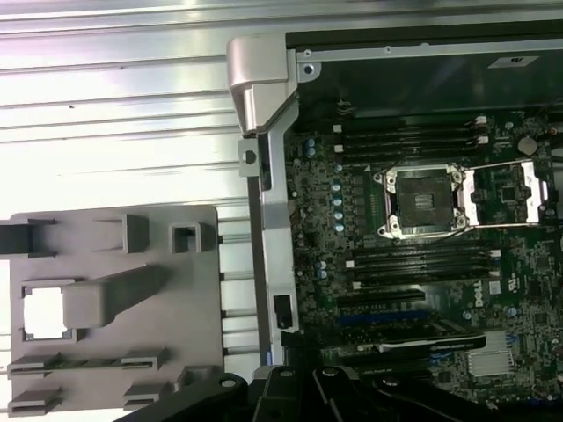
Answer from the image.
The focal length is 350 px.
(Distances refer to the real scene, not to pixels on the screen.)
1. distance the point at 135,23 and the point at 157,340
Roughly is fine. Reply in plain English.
roughly 347 mm
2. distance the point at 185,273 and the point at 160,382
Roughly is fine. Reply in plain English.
roughly 116 mm
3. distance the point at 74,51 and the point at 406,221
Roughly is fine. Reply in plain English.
roughly 404 mm
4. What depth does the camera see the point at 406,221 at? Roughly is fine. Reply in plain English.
The depth is 360 mm.
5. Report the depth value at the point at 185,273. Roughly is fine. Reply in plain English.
The point at 185,273 sits about 367 mm away.
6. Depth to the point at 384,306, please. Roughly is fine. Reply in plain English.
Roughly 357 mm from the viewpoint.
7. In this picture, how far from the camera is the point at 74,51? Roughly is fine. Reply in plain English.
About 379 mm.
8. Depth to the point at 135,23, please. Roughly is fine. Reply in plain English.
382 mm.
